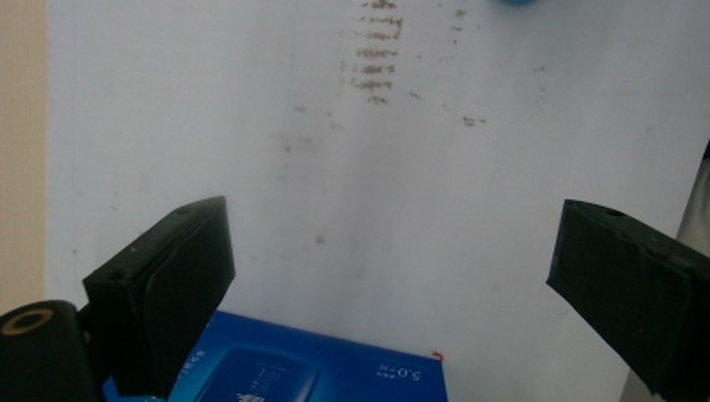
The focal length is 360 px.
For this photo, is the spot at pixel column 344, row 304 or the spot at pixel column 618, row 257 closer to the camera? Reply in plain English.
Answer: The spot at pixel column 618, row 257 is closer to the camera.
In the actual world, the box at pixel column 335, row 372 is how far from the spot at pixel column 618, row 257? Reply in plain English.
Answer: roughly 22.9 centimeters
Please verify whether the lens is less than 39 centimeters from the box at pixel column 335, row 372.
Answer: Yep
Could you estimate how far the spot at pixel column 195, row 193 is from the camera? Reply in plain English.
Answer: Depth: 29.4 centimeters.
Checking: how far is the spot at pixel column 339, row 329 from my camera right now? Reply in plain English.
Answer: That's 29.6 centimeters.
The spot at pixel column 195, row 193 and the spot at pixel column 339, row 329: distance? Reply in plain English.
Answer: It comes to 16.1 centimeters.
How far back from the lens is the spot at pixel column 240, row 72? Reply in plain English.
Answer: Roughly 27.5 centimeters from the viewpoint.
